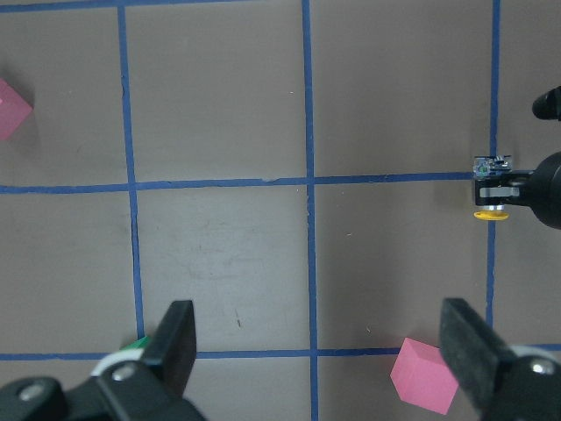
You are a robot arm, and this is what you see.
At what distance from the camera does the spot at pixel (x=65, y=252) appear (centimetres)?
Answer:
The depth is 55.5 centimetres.
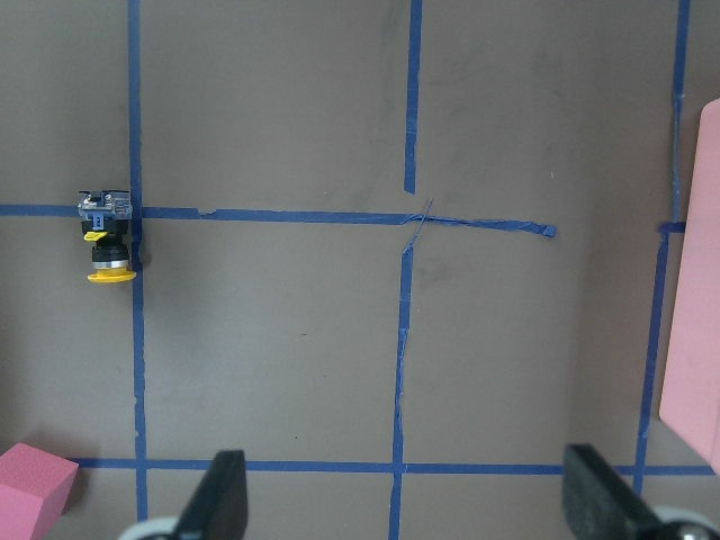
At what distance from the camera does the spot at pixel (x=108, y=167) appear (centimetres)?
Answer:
The depth is 46.0 centimetres.
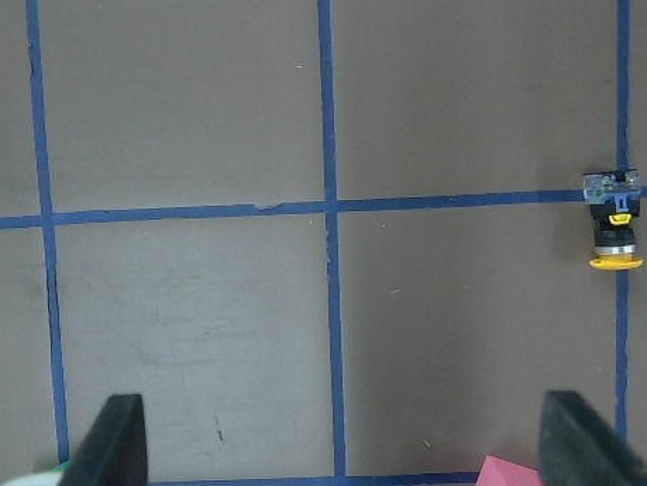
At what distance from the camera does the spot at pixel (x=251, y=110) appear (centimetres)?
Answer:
The depth is 53.8 centimetres.
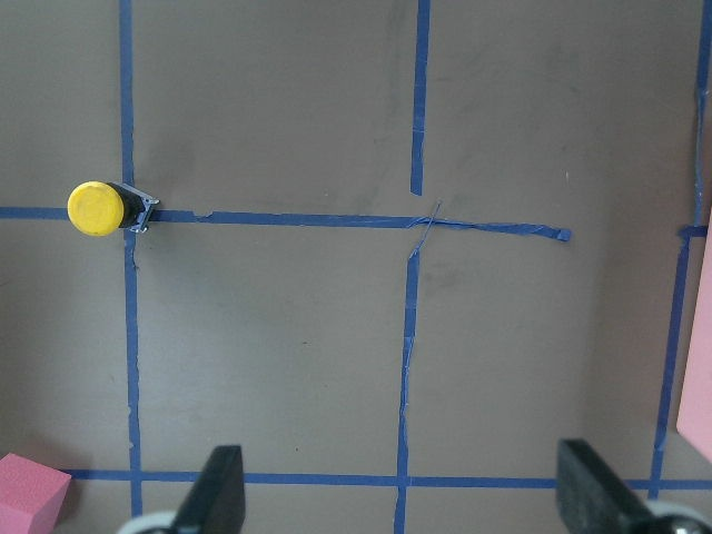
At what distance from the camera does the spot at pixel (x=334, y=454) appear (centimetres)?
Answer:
The depth is 46.9 centimetres.
